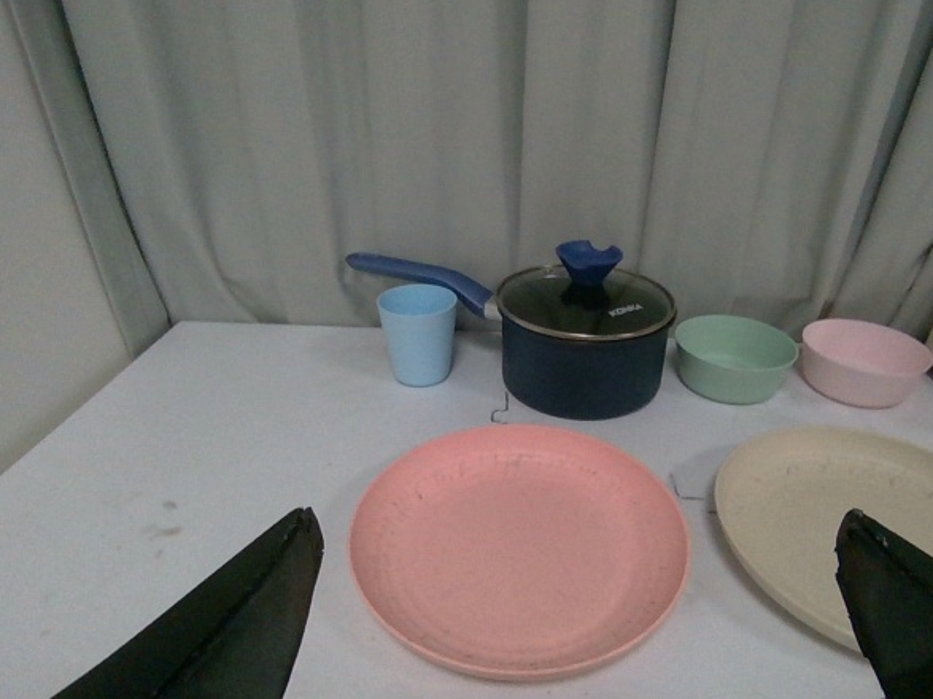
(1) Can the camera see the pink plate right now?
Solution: yes
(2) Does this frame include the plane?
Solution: no
